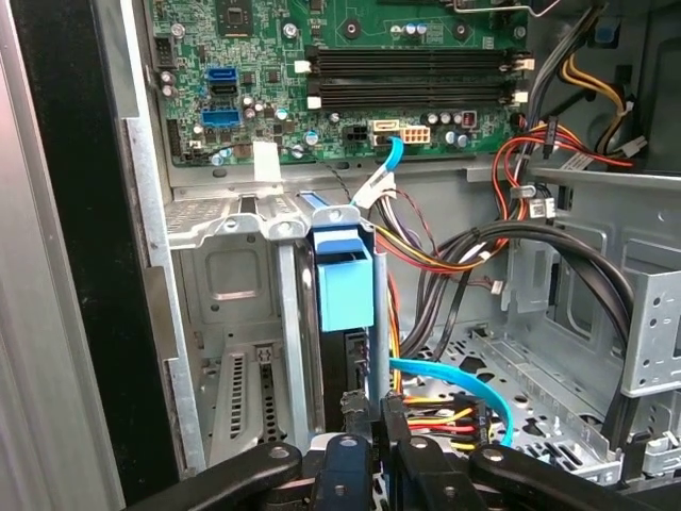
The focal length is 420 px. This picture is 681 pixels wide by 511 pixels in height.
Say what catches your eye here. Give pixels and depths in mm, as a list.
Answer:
- disk [346,289]: 161 mm

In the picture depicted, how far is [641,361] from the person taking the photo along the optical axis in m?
0.20

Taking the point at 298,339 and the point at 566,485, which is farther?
the point at 298,339

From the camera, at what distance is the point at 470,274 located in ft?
1.16

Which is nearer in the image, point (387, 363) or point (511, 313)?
point (387, 363)

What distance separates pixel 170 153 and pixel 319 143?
0.10 metres

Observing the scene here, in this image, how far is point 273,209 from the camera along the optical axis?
195mm

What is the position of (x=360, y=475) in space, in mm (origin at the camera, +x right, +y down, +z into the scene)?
(4, 48, 93)

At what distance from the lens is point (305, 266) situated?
0.537 feet

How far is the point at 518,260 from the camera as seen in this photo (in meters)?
0.29

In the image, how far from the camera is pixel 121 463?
0.14 m

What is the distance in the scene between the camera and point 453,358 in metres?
0.33

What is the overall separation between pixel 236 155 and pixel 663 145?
323 millimetres

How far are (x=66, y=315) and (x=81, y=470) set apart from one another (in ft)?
0.42

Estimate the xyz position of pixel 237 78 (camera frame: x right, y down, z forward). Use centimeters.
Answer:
(-6.5, -11.5, 26.4)

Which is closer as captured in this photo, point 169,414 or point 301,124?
point 169,414

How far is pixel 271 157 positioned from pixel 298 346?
11.1cm

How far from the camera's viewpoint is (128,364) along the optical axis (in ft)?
0.44
